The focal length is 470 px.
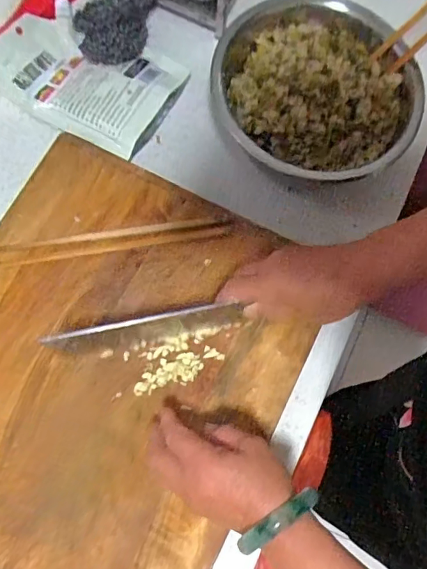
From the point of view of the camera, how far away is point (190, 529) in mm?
411

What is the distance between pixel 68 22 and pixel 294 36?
0.267 metres

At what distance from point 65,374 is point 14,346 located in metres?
0.057

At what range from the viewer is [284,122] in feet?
1.654

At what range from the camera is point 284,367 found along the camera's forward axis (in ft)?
1.499

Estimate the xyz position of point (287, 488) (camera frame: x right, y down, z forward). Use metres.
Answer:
(0.055, 0.150, 0.327)

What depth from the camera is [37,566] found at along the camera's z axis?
0.389 m

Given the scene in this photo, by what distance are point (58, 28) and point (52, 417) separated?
451 millimetres

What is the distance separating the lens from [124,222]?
50.1cm

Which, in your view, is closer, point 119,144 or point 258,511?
point 258,511

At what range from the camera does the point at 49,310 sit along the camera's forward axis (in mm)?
469

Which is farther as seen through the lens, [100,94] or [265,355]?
[100,94]

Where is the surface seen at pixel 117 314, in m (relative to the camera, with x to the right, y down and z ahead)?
(-0.096, 0.032, 0.478)

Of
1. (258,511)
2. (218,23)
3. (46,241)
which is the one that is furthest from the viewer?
(218,23)

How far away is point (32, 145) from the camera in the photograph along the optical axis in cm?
55.7

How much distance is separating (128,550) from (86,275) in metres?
0.265

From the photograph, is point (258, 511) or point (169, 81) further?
point (169, 81)

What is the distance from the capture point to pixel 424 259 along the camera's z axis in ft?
1.137

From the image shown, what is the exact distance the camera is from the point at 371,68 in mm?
534

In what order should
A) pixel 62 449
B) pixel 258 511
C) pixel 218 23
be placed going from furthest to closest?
pixel 218 23 > pixel 62 449 > pixel 258 511

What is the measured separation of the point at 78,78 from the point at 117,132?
8.5 cm

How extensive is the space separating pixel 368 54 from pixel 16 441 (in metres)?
0.545

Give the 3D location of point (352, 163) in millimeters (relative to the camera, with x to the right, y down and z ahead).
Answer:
(146, -123, 500)
